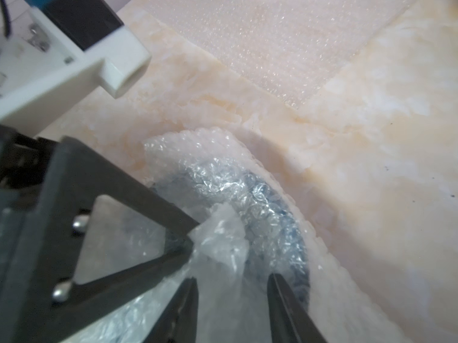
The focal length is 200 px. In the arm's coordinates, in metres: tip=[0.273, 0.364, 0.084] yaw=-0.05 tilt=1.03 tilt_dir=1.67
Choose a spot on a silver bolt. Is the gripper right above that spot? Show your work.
Silver bolt: at (61, 290)
Going straight down, the gripper lands at: (255, 296)
Error right in the picture ≈ -0.051 m
Error up in the picture ≈ -0.003 m
Picture right, in the arm's axes = (cos(yaw), sin(yaw)) = (cos(-0.05), sin(-0.05)) = (0.999, -0.050)
Picture up, in the arm's axes = (-sin(yaw), cos(yaw)) = (0.050, 0.999)
Move = error right × picture right + error up × picture up = -0.051 × (0.999, -0.050) + (-0.003) × (0.050, 0.999) = (-0.051, 0.000) m
New position = tip + move = (0.273, 0.364) + (-0.051, 0.000) = (0.222, 0.364) m
Distance to move = √((-0.051)² + 0.000²) = 0.051 m
Lined up (within 0.02 m)? 0.051 ≥ 0.02, so no
